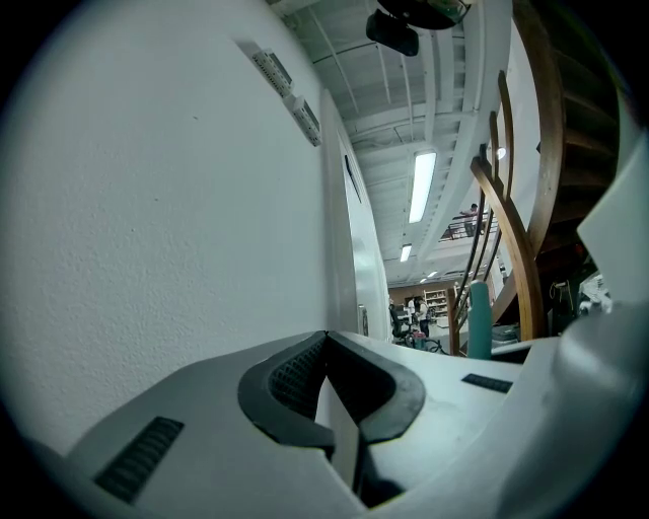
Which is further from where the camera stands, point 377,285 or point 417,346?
point 417,346

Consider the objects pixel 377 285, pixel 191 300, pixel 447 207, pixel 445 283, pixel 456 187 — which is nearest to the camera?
pixel 191 300

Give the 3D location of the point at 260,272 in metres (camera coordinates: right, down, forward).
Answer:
(-0.050, 0.011, 0.111)

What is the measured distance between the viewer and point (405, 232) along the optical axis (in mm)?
3270

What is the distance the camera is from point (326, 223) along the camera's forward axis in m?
0.263

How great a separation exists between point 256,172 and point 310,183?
0.126 meters

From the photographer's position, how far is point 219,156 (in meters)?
0.084

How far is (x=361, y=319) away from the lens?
0.381 meters

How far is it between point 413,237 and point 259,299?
412.0cm

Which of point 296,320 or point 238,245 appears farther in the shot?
point 296,320

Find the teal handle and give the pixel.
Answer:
(480, 321)

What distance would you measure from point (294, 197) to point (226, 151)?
0.095 m

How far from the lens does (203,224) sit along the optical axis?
0.241 feet

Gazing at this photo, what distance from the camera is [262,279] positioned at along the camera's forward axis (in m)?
0.112

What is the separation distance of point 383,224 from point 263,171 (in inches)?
123.07

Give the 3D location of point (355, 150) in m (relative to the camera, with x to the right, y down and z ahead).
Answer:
(0.302, -1.091, 1.359)

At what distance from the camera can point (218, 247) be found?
0.082 m

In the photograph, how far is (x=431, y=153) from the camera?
1.039 metres
